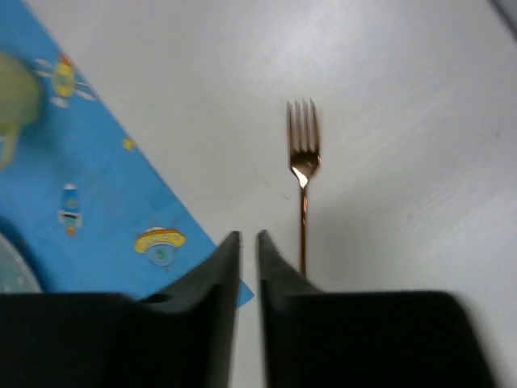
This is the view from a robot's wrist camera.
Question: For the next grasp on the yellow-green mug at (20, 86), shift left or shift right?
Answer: left

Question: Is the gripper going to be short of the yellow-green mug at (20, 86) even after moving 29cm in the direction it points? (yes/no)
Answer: No.

